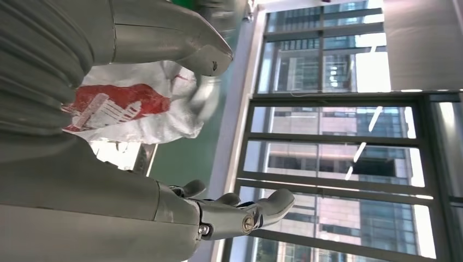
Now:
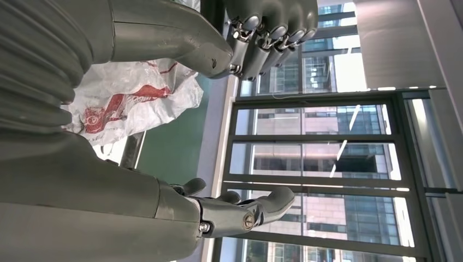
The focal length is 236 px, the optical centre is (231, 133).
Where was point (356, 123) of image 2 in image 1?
[376, 124]
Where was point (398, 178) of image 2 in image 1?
[421, 185]
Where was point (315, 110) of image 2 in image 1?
[333, 110]
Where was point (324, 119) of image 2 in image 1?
[342, 119]
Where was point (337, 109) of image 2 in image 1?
[357, 110]
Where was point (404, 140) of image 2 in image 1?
[429, 145]
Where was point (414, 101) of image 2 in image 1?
[441, 104]
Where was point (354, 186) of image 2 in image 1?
[371, 191]
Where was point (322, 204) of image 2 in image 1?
[337, 206]
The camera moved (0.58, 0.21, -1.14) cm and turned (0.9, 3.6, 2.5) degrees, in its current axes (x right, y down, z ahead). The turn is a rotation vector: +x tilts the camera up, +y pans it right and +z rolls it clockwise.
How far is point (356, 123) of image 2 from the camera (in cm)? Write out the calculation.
Same point in image 1: (376, 124)
Lens distortion: small
With the camera's turn undone = (376, 124) rotated by (-0.9, -3.6, -2.5) degrees = (356, 122)
Parallax in y = 122 - 123 = -1 px, too small to triangulate
Estimated depth ≈ 287.1 cm
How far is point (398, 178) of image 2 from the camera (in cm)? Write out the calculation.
Same point in image 1: (421, 185)
Lens distortion: small
With the camera's turn undone = (421, 185) rotated by (-0.9, -3.6, -2.5) degrees = (400, 179)
Parallax in x = 400 - 398 = 2 px, too small to triangulate
Estimated depth ≈ 249.7 cm
